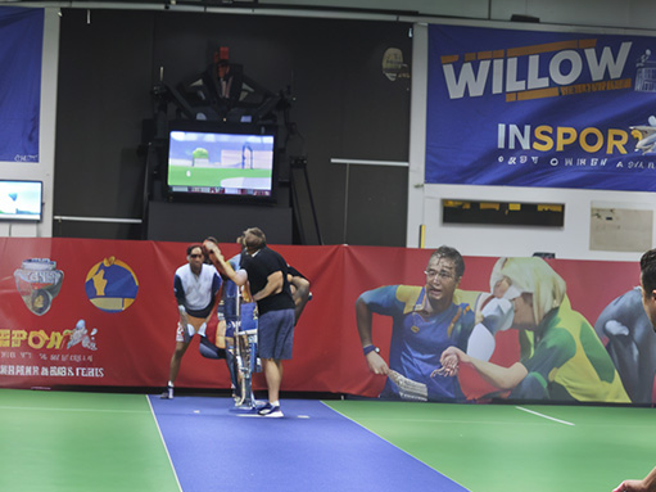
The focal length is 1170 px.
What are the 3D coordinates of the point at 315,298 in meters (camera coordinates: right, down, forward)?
(-0.17, 0.73, 16.14)

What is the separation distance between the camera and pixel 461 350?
16144 millimetres

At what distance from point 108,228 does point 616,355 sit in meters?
7.73

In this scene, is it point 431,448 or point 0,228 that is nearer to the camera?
point 431,448

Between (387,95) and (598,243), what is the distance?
4.05m

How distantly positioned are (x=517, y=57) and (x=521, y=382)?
17.7 feet

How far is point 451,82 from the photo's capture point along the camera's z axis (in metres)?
18.3

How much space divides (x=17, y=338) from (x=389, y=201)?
5.91 m

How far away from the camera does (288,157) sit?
58.6ft

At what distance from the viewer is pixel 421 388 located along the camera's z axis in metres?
16.1

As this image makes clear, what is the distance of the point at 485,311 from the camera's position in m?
16.1

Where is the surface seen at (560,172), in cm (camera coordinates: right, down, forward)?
(364, -115, 1828)

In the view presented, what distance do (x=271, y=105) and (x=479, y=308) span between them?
4.36m

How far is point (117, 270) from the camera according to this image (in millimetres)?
16107

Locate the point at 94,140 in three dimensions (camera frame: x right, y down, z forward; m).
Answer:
(-3.49, -1.57, 17.87)

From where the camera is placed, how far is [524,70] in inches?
727

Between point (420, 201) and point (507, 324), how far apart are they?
2.88 meters

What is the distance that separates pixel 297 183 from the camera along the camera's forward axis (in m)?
18.0

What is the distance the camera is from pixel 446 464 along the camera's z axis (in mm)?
10054

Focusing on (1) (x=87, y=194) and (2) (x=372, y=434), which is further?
(1) (x=87, y=194)

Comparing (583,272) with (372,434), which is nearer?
(372,434)
